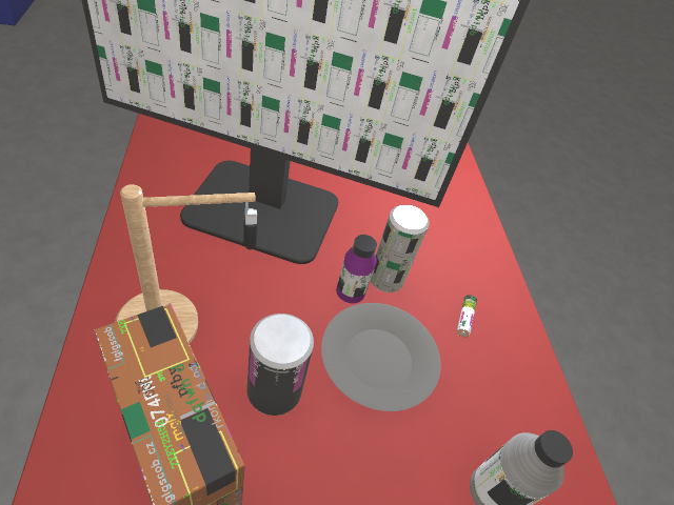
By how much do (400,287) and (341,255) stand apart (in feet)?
0.343

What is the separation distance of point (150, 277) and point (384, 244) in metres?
0.301

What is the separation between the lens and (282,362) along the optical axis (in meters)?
0.489

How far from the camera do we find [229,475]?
1.154ft

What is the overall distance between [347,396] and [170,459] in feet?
0.897

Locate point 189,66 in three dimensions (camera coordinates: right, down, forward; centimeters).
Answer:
(-19.3, -24.2, 63.9)

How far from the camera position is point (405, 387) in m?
0.621

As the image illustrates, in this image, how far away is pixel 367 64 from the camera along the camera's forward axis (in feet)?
1.873

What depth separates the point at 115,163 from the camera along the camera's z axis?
1.924 meters

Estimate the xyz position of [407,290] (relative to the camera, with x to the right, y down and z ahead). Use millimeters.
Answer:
(104, 57, 734)

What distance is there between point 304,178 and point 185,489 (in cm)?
60.5

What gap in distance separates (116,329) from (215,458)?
0.455 ft

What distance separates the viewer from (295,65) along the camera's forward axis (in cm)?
59.6

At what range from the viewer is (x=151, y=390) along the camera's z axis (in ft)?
1.245

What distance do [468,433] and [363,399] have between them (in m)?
0.135

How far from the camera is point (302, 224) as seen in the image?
77.5 cm

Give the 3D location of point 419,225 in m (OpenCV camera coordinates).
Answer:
(0.106, -0.034, 0.634)

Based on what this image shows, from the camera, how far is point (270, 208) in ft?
2.581
